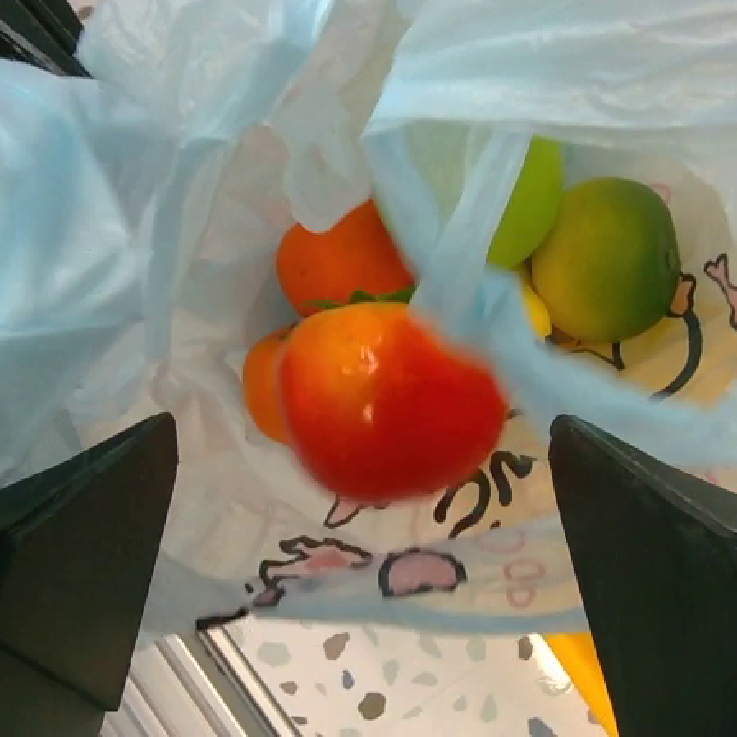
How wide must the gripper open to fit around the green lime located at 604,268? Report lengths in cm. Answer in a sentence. Side to side, the width of the green lime located at 604,268 is about 6 centimeters.
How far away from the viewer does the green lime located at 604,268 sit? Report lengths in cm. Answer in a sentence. Relative to the camera, the green lime located at 604,268 sits at a depth of 27 centimeters.
